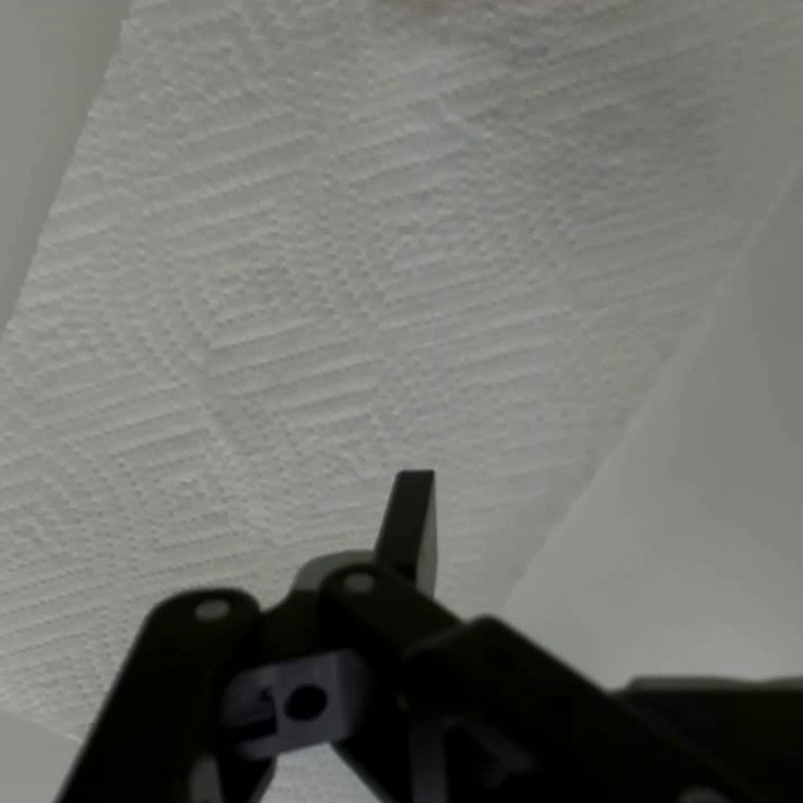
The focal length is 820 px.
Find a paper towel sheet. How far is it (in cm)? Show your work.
Pixel: (414, 204)
Edges: (47, 224), (610, 446)
Size in pixels = sqrt((610 - 47)**2 + (446 - 224)**2) = 605 px
Physical size ~ 15.8 cm
Distance = focal length * physical size / size in pixels = 820 * 15.8 / 605 = 21.4 cm
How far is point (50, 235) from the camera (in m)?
0.215
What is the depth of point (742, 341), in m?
0.202
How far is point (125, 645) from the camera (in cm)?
24.9
